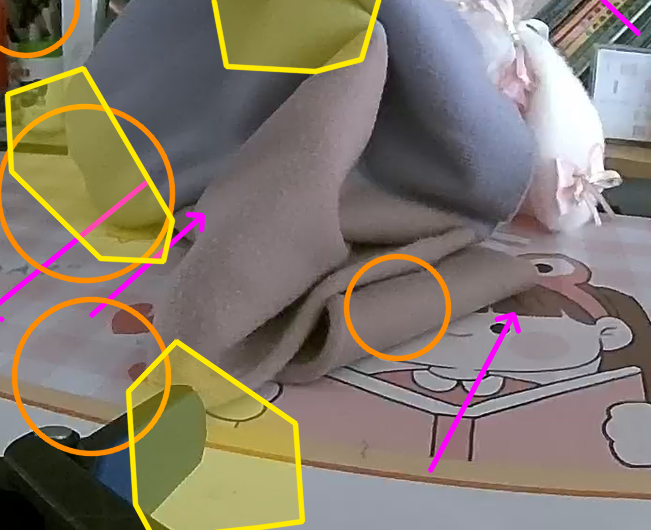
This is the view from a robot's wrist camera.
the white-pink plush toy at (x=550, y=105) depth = 432 mm
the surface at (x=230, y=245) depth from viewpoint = 278 mm
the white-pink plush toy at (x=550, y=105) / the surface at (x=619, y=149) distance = 142 mm
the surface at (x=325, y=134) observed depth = 299 mm
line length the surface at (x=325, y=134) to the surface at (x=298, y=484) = 147 mm
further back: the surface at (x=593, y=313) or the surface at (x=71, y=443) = The surface at (x=593, y=313)
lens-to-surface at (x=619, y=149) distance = 537 mm
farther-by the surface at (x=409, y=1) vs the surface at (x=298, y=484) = 109 mm
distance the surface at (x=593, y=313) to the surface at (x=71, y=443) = 311 mm
